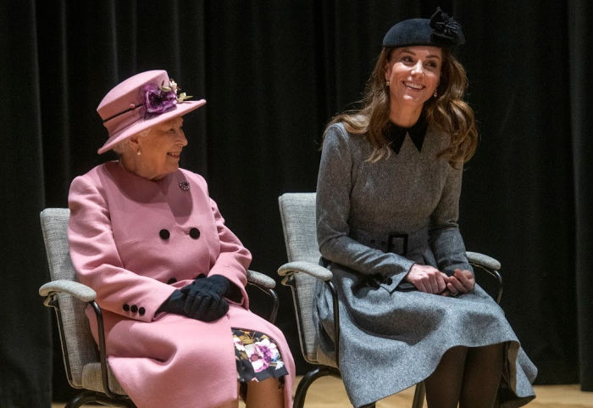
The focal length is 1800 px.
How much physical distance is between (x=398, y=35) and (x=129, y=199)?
1.12 m

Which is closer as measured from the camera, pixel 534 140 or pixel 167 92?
pixel 167 92

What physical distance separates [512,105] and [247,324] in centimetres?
357

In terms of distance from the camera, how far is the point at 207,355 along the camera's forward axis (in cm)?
520

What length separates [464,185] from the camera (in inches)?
352

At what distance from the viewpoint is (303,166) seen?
8.91 metres

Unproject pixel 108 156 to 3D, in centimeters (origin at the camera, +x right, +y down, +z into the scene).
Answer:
(-82, -21, 789)

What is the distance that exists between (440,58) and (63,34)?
201 cm

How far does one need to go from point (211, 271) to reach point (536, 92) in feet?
10.9

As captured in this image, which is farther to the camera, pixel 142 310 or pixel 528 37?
pixel 528 37

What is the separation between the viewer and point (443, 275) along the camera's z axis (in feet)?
19.7

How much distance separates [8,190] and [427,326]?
258cm

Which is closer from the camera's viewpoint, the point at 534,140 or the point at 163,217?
the point at 163,217

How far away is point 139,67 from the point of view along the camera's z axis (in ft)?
26.5

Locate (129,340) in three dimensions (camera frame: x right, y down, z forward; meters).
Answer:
(-0.51, 0.41, 5.45)

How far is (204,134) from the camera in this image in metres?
8.24

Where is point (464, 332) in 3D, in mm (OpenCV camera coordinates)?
(506, 387, 5426)

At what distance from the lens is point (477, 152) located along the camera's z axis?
895 cm

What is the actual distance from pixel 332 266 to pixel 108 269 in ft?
3.51

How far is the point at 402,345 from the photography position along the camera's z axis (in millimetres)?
5637

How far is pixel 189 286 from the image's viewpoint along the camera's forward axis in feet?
18.3
